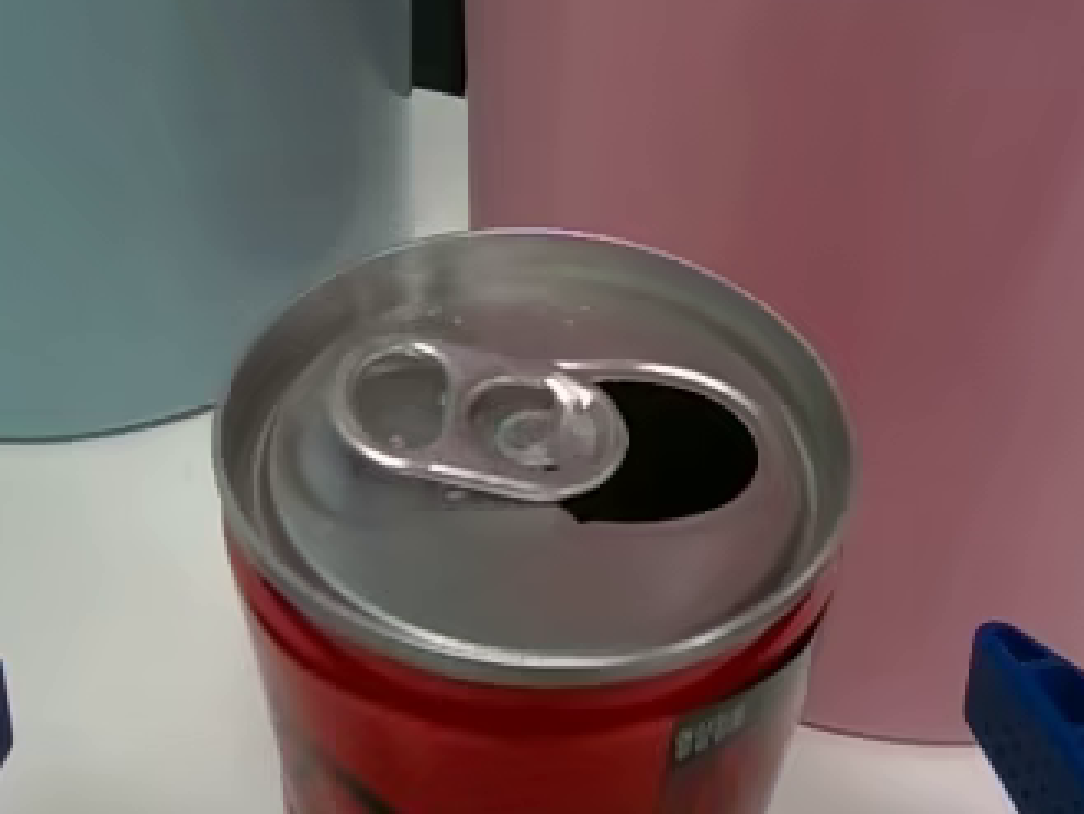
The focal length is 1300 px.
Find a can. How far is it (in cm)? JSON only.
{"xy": [535, 617], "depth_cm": 9.2}
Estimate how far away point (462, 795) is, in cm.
9.6
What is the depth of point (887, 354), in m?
0.154
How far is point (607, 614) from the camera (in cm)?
9.2
